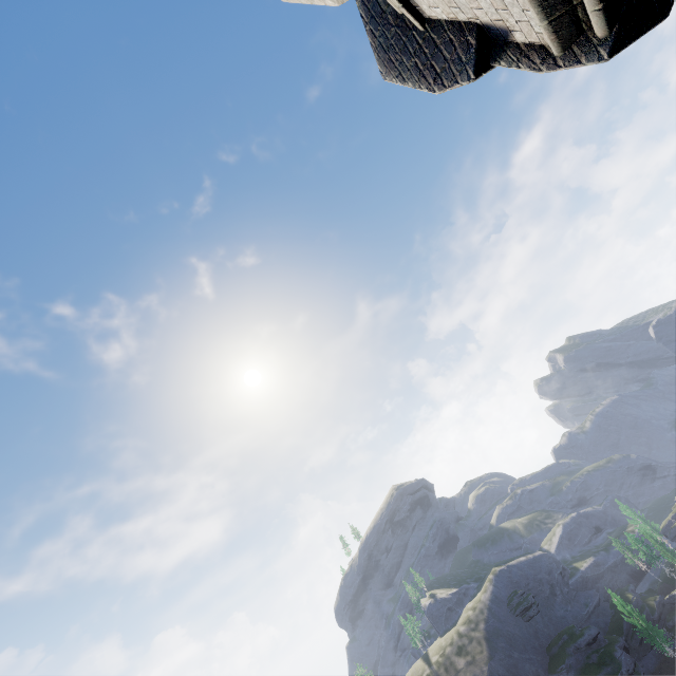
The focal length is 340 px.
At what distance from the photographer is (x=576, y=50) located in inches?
131

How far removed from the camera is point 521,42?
12.0ft

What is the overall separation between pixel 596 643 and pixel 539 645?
12312mm

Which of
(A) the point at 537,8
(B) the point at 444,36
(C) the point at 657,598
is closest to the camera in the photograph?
(A) the point at 537,8

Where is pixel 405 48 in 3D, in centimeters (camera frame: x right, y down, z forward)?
(91, -393, 459)

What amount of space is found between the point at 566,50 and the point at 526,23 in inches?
19.4

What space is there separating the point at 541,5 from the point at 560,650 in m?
112

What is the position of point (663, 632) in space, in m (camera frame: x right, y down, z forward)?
(72.85, 65.76, 75.56)

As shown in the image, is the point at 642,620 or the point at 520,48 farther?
the point at 642,620

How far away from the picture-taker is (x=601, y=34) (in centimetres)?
306

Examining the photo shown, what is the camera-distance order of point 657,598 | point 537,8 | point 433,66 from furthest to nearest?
1. point 657,598
2. point 433,66
3. point 537,8

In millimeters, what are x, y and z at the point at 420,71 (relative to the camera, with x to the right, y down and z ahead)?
(1132, -3640, 4613)

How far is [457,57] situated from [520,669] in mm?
110957

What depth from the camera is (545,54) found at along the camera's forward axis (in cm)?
354

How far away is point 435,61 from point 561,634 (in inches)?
4431

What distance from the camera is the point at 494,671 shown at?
245ft

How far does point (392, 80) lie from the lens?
5133 millimetres

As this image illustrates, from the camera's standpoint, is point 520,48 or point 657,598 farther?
point 657,598

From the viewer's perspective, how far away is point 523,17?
3.21m

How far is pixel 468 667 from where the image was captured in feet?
255

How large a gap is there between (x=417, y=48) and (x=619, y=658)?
108 metres

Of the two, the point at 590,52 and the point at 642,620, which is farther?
the point at 642,620

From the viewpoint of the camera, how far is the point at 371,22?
4781mm
